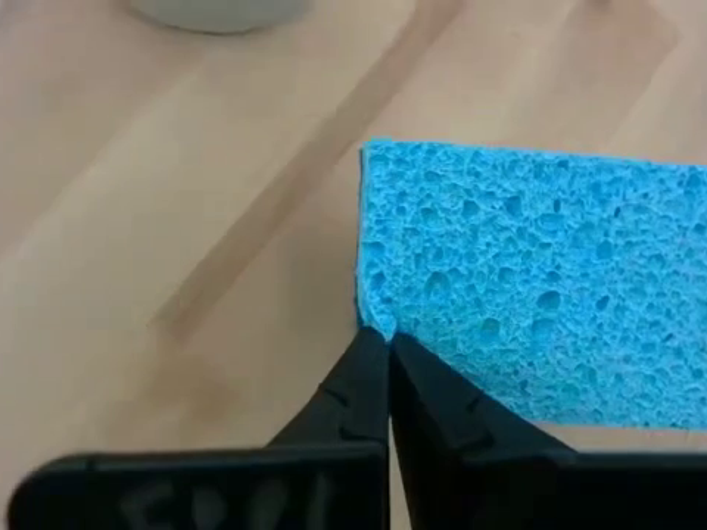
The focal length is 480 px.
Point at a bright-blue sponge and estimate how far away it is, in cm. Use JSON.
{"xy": [582, 273], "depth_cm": 11.5}
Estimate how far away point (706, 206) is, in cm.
11.7
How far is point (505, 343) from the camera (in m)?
0.113
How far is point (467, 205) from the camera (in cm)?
11.4
